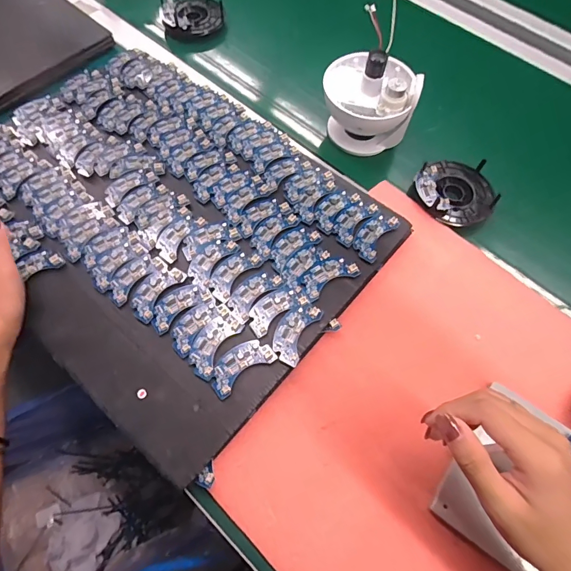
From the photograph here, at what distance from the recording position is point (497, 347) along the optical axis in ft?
1.400

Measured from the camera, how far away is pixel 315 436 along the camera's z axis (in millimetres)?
382

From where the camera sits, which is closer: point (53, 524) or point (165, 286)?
point (165, 286)

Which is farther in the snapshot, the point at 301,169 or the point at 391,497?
the point at 301,169

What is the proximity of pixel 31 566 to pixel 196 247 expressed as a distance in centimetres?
98.0

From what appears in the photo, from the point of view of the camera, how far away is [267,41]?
107.1 centimetres

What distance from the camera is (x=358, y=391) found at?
1.310ft

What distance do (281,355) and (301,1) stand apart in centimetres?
93.1

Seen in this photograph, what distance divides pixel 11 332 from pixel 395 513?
0.386 m

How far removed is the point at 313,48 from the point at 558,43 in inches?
21.07

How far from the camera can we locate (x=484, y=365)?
0.417m

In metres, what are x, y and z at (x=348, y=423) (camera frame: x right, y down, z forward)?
(0.061, 0.134, 0.384)

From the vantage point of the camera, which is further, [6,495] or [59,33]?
[6,495]

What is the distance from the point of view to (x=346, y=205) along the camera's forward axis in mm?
461

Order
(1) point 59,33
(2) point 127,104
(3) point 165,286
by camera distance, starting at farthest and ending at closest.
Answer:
1. (1) point 59,33
2. (2) point 127,104
3. (3) point 165,286

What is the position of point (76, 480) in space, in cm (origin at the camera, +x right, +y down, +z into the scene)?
(-51.1, 47.7, 96.9)

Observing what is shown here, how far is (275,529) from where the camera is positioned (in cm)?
34.9

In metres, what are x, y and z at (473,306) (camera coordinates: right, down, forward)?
(0.210, 0.023, 0.443)

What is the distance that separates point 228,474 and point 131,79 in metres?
0.525

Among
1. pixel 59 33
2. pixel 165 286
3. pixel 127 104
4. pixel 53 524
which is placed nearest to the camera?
pixel 165 286

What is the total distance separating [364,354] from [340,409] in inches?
2.54

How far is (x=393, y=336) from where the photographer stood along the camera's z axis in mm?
429

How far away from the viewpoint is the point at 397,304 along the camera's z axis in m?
0.443
